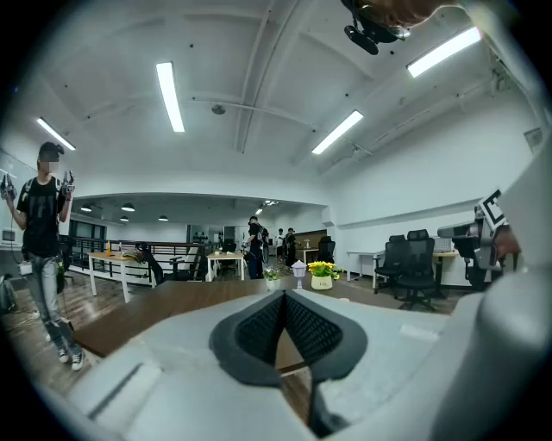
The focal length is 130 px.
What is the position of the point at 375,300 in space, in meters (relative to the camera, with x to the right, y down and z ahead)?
(0.449, 0.356, 0.471)

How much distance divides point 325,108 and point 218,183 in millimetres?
2724

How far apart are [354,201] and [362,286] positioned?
2046 mm

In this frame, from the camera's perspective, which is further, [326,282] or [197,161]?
[197,161]

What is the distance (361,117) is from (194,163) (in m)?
3.45

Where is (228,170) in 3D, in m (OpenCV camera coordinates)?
(-1.247, -1.323, 2.903)

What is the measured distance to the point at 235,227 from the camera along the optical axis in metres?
5.09

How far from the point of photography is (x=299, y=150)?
3.10m

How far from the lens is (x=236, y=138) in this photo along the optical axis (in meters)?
2.54

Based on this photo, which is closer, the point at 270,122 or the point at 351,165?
the point at 270,122

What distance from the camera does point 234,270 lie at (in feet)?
13.81

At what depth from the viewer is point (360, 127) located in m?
1.98

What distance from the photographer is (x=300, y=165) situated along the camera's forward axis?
11.699 feet

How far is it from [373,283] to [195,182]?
458.6 cm

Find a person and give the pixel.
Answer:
[43,232]

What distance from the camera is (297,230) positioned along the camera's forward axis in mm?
5820

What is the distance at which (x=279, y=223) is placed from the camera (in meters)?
5.76

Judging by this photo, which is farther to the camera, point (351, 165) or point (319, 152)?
point (351, 165)
